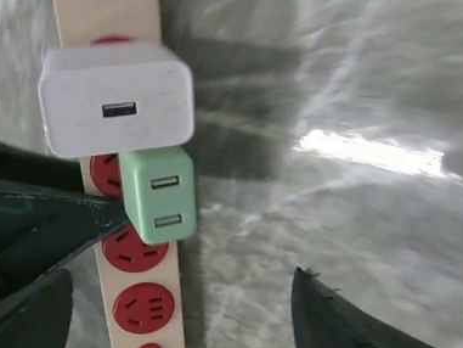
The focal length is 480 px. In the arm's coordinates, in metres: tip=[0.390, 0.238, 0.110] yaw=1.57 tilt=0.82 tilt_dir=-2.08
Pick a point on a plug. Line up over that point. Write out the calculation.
Plug: at (158, 175)
Where the gripper would land: (331, 188)
Gap right in the image ≈ -0.046 m
Gap up in the image ≈ 0.011 m
Image right, in the arm's axes = (cos(yaw), sin(yaw)) = (cos(1.57), sin(1.57)) = (0.001, 1.000)
Image up, in the arm's axes = (-sin(yaw), cos(yaw)) = (-1.000, 0.001)
Move = gap right * image right + gap up * image up = -0.046 * (0.001, 1.000) + 0.011 * (-1.000, 0.001) = (-0.011, -0.046) m
Goal = tip + move = (0.390, 0.238) + (-0.011, -0.046) = (0.379, 0.192) m
Length of the move = sqrt((-0.011)^2 + (-0.046)^2) = 0.047 m
Lined up to begin with (within 0.02 m)? 0.047 >= 0.02, so no
